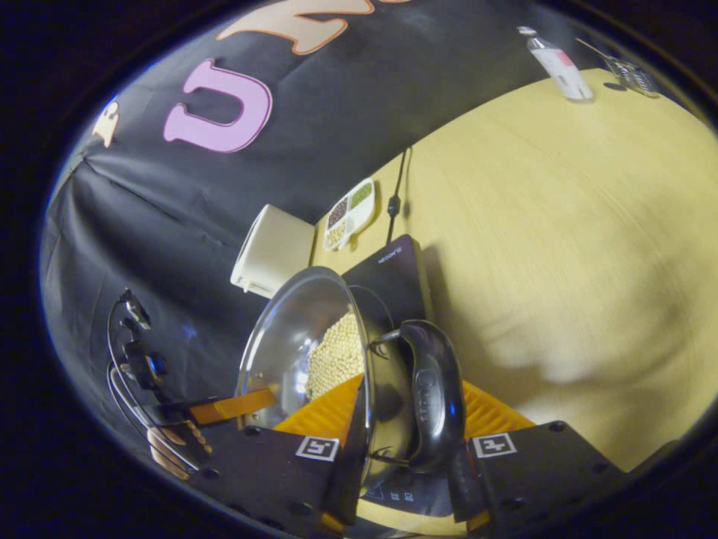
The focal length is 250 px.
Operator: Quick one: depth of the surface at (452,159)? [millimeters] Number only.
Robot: 353
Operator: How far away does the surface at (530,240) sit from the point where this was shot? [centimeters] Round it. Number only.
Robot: 20
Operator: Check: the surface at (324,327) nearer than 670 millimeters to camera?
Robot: Yes.
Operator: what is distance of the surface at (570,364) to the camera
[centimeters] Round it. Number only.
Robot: 12
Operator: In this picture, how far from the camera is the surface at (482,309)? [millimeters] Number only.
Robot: 212
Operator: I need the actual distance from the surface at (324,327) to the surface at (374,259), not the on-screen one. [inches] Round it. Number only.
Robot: 4
